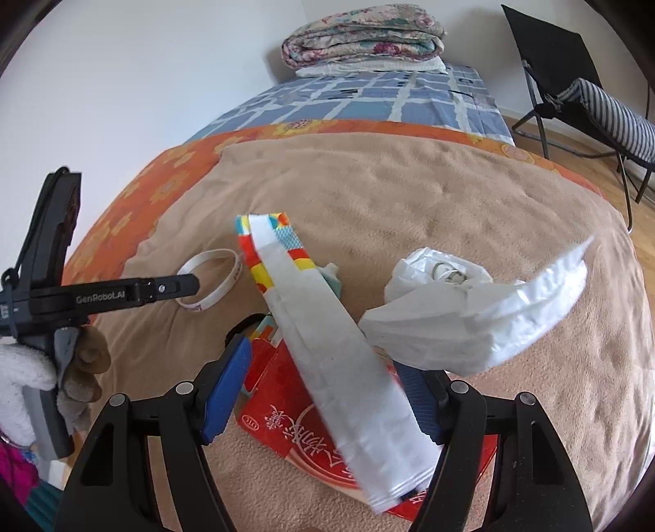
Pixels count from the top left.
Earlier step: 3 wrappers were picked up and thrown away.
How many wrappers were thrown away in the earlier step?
3 wrappers were thrown away.
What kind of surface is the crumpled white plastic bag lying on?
A soft beige blanket.
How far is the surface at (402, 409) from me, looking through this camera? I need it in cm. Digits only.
9.3
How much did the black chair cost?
Can't tell from the photo.
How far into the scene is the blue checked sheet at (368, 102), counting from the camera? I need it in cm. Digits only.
52.0
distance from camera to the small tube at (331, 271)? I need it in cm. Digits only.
17.6
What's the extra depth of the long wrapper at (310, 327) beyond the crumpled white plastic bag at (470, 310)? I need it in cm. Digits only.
6.9
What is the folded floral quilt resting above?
It is on top of a bed with a blue checked sheet.
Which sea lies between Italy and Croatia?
The Adriatic Sea.
